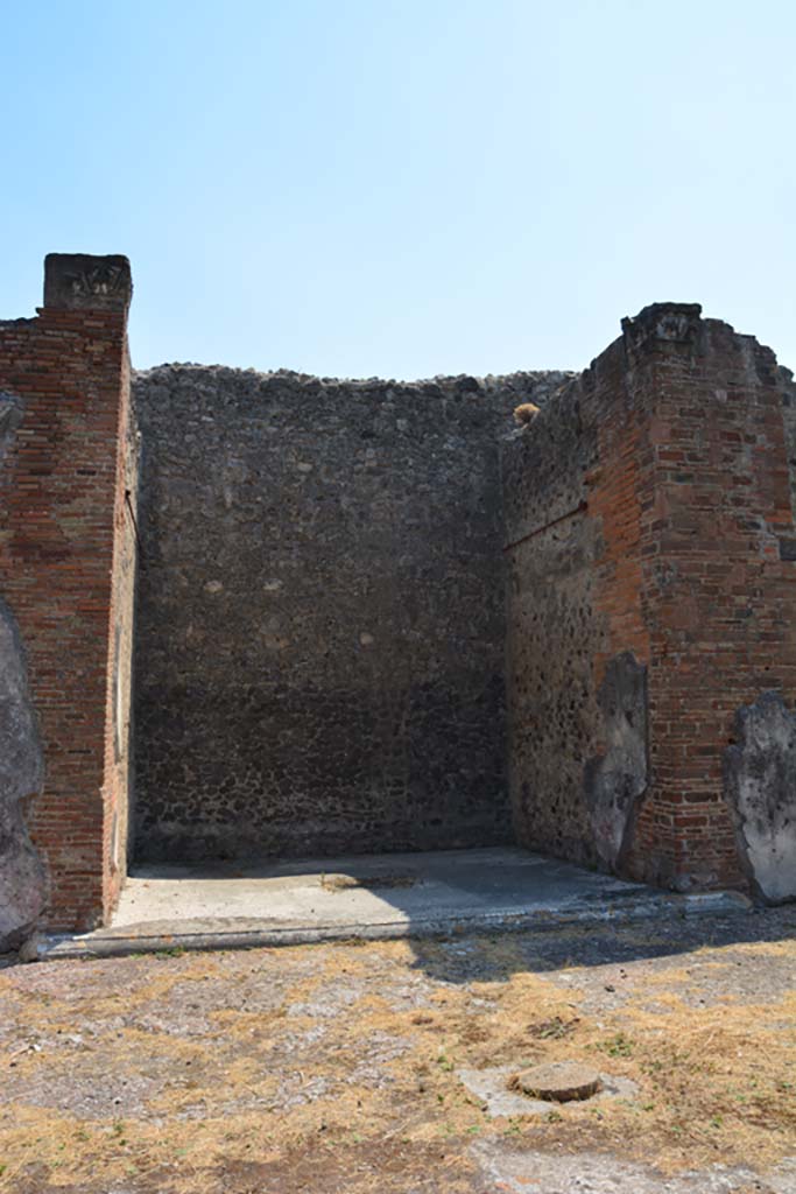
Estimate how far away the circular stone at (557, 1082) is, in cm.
387.3
